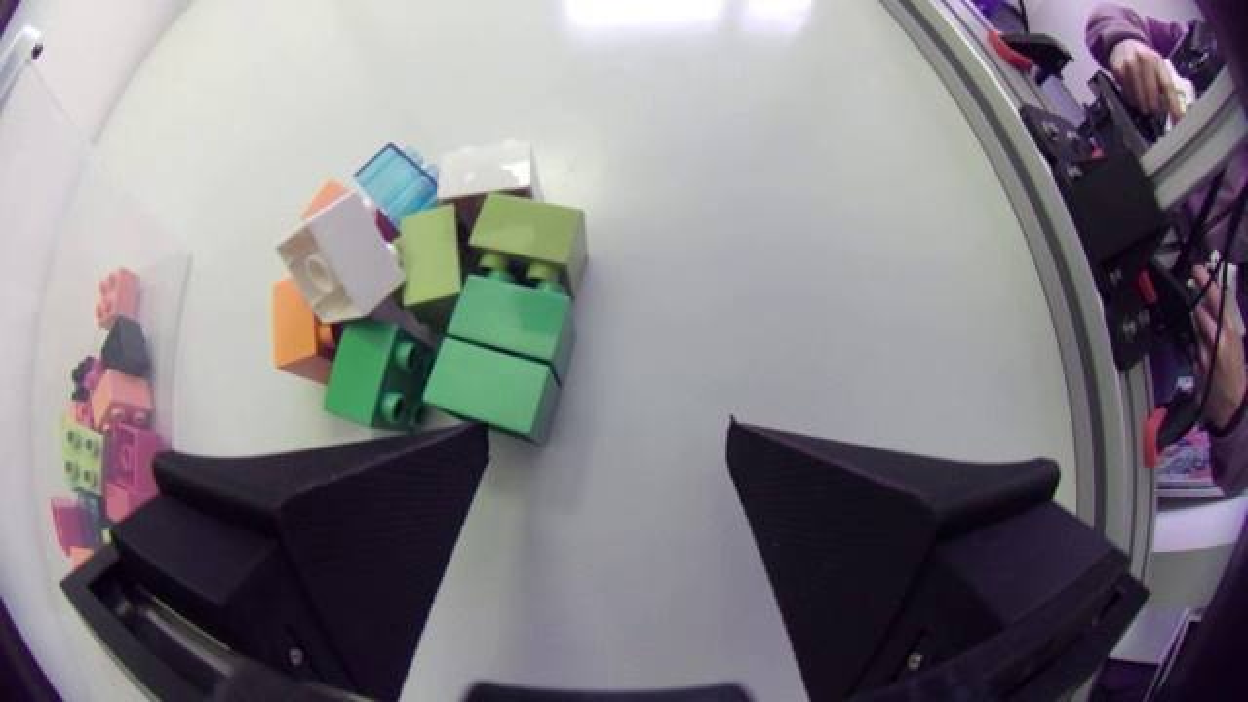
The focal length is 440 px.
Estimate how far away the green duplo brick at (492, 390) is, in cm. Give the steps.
True size ~ 1.9 cm
Opposite edges: (483, 421), (504, 354)
Apparent size = sqrt((504 - 483)**2 + (421 - 354)**2) = 70 px
Distance from the camera = focal length * true size / apparent size = 440 * 1.9 / 70 = 11.9 cm
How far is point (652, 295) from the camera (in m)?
0.155
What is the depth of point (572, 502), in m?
0.134
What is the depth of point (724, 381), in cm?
14.6
